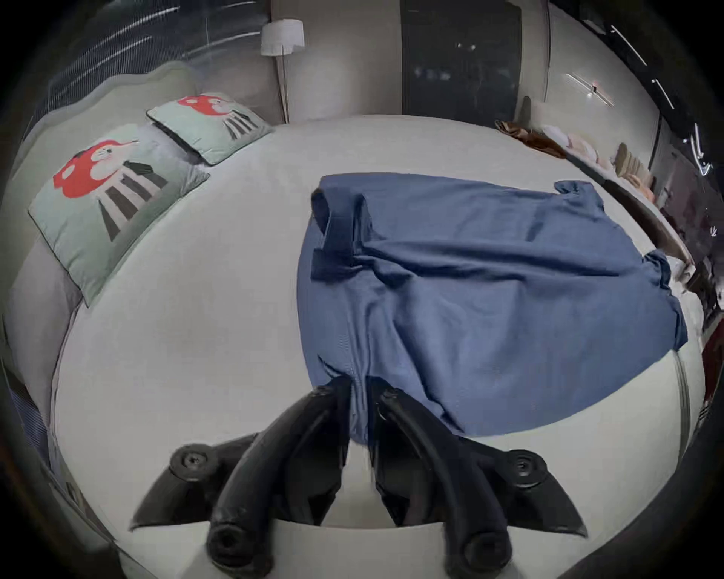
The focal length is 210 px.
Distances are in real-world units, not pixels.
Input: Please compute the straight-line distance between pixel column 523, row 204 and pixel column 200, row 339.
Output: Approximately 397 millimeters.
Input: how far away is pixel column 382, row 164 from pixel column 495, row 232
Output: Approximately 226 millimeters.
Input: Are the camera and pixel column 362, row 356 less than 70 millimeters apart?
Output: No.
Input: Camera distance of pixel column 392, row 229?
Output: Approximately 198 millimeters.
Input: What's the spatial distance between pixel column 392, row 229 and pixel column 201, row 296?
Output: Approximately 195 millimeters.
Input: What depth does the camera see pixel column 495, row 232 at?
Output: Approximately 191 millimeters.
